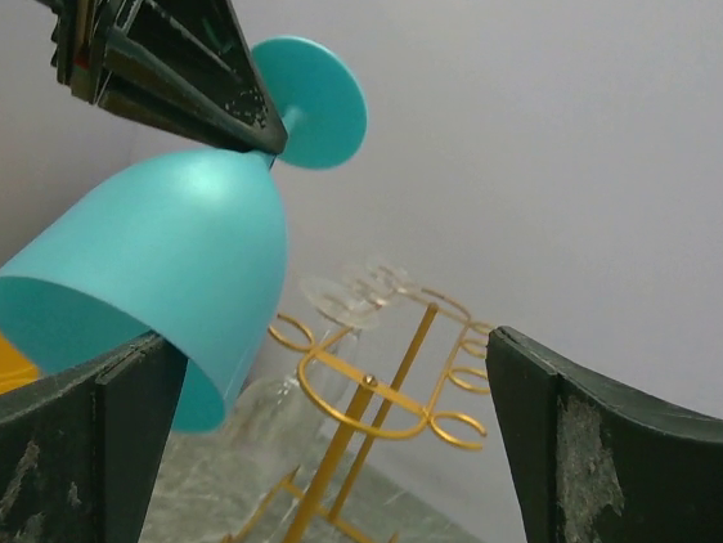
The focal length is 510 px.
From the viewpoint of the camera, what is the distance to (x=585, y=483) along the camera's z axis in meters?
0.09

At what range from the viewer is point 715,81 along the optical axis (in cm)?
57.4

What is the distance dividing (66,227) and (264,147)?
9.8cm

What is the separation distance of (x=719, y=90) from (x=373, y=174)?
1.391 ft

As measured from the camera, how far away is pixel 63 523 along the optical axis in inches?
3.54

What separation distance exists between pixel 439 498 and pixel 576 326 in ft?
1.11

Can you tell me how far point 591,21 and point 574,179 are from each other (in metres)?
0.19

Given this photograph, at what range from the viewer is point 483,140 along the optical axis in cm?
67.2

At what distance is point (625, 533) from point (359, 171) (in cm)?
68.1

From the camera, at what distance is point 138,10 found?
0.614 feet

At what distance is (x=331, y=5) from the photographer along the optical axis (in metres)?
0.71

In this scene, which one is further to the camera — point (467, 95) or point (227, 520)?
point (467, 95)

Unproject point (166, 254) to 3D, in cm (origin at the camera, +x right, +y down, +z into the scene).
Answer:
(-5.8, -0.5, 15.0)

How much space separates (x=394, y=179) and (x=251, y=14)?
12.96 inches

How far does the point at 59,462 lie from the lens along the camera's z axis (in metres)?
0.09

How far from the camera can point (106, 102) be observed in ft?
0.68

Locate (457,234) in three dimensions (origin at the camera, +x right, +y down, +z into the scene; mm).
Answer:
(132, -51, 703)

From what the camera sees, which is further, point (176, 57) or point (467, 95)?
point (467, 95)

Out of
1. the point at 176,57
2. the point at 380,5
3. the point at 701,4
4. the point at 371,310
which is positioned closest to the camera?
the point at 176,57

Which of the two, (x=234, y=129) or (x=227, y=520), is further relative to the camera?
(x=227, y=520)

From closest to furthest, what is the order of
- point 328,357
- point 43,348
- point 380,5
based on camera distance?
point 43,348
point 328,357
point 380,5

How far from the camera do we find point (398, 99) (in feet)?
2.29

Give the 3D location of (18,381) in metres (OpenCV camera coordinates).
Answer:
(-0.269, 0.086, 0.390)
